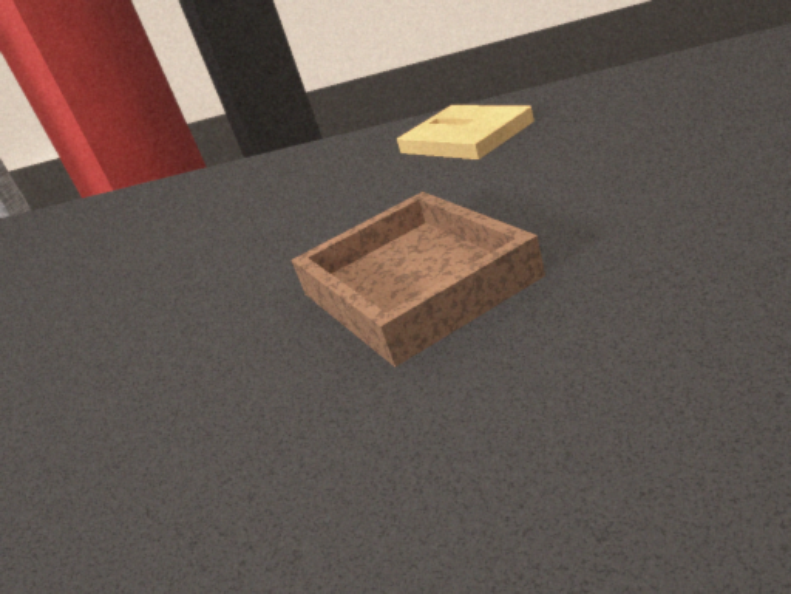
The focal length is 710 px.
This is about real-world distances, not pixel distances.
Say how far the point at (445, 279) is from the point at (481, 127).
about 0.21 m
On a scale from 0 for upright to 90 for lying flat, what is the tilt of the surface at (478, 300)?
about 0°
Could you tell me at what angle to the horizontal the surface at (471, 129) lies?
about 3°
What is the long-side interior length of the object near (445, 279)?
about 0.08 m
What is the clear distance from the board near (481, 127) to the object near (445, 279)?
about 0.09 m
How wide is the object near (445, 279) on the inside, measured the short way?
about 0.07 m
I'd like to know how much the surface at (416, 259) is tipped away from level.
about 0°
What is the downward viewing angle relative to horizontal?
about 30°
